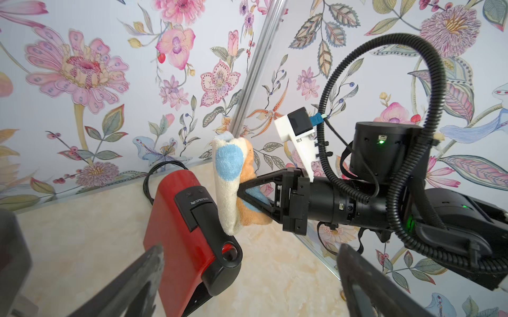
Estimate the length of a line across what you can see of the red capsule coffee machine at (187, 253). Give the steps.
Physical size ≈ 19.4 cm
Edges: (155, 197), (212, 296)
Apparent size = √((212 - 155)² + (296 - 197)²) = 114 px
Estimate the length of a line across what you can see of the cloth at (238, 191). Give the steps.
Physical size ≈ 12.6 cm
Edges: (223, 133), (247, 225)
Apparent size = √((247 - 223)² + (225 - 133)²) = 95 px
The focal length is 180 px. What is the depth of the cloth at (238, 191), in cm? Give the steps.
Distance = focal length × physical size / apparent size = 180 × 12.6 / 95 = 23.9 cm
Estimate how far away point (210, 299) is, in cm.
37.6
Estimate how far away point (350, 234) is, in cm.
57.5
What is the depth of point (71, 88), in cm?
34.7
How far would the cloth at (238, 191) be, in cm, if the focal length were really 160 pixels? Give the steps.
Distance = focal length × physical size / apparent size = 160 × 12.6 / 95 = 21.2 cm
